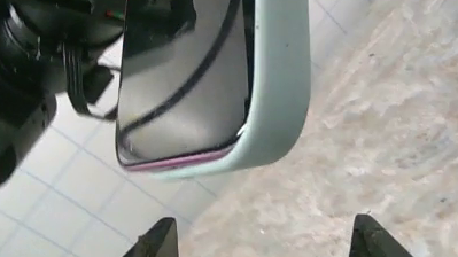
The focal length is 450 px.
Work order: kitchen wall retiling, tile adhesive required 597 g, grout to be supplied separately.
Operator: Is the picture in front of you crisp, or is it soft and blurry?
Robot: Soft and blurry
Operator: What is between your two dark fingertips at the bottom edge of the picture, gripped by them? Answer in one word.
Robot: Nothing
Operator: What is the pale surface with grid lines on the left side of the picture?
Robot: White tiles
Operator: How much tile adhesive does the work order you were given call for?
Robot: 597 g
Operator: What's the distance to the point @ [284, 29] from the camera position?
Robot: 76 millimeters
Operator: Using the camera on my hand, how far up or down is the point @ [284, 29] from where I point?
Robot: 47 millimeters up
